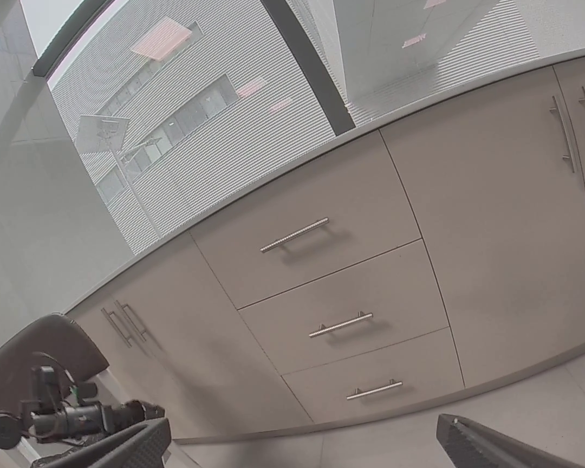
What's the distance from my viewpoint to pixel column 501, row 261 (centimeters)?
48.5 cm

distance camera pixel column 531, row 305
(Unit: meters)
0.491 m

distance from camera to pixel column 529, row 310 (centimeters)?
49.4 cm

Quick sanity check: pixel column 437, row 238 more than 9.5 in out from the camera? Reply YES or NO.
YES

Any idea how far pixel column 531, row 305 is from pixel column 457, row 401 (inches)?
15.3 in

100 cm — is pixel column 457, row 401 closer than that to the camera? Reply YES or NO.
YES

